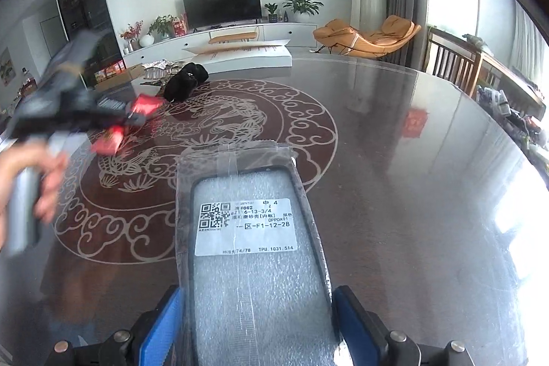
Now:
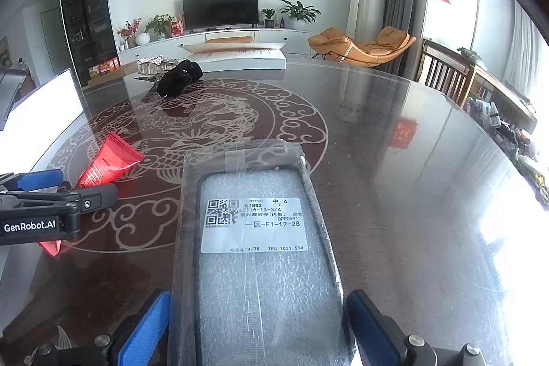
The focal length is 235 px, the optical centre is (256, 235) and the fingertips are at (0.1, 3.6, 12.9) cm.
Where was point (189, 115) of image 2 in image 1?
[197, 119]
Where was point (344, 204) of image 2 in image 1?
[358, 208]
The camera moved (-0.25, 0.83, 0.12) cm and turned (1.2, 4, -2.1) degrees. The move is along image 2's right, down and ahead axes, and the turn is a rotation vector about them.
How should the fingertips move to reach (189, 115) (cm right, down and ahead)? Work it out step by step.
Same point in image 1: (197, 119)
Lens distortion: too large to triangulate
Depth ≈ 25.3 cm
Right of the camera ≈ -8.3 cm
Down from the camera ≈ -14.7 cm
From the fingertips = (right, down, depth) - fingertips = (-8.3, -14.7, 25.3) - (0.1, 3.6, 12.9) = (-8.4, -18.3, 12.4) cm
Would the fingertips close on that exact spot? no
